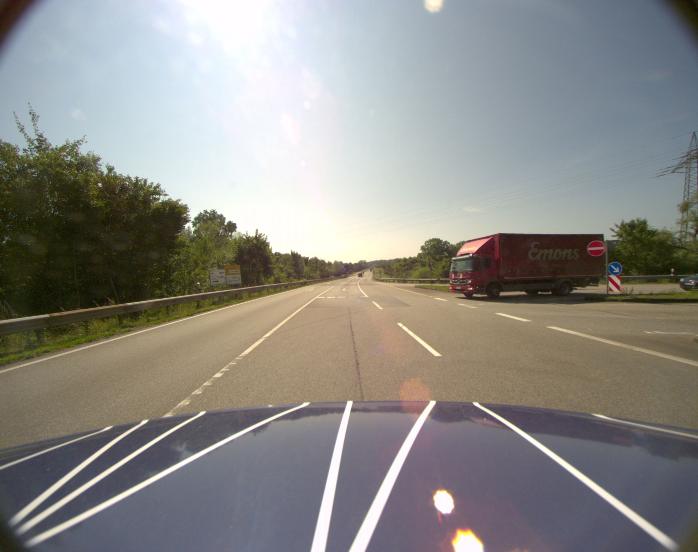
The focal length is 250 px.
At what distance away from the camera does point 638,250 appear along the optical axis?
3096 cm

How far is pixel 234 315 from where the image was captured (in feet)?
33.6

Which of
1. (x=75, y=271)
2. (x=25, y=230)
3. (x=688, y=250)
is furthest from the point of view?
(x=688, y=250)

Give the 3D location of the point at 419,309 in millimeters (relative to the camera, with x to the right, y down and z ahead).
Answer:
(3158, 1379, 11227)

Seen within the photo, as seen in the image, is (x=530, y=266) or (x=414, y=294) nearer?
(x=530, y=266)

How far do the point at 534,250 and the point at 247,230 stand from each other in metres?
25.5

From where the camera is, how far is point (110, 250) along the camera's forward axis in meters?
12.2

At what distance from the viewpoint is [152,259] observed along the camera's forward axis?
52.0 ft

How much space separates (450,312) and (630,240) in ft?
127

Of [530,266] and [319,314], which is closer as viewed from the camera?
[319,314]

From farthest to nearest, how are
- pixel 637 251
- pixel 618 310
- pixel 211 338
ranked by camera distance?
pixel 637 251 → pixel 618 310 → pixel 211 338

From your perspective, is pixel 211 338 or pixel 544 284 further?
pixel 544 284

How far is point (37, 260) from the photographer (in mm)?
8917

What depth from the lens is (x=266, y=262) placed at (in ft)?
94.3

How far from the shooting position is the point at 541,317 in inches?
336

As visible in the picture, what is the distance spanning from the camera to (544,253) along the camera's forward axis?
1382 cm

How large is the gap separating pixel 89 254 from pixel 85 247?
3.11 meters

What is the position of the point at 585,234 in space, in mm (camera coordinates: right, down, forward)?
(13755, -2573, 14321)

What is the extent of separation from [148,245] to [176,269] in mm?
5620

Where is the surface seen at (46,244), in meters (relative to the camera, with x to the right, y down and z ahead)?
(-11.99, -1.37, 9.69)

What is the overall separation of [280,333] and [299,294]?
1428cm

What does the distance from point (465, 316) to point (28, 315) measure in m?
18.9

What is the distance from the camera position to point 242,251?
1042 inches
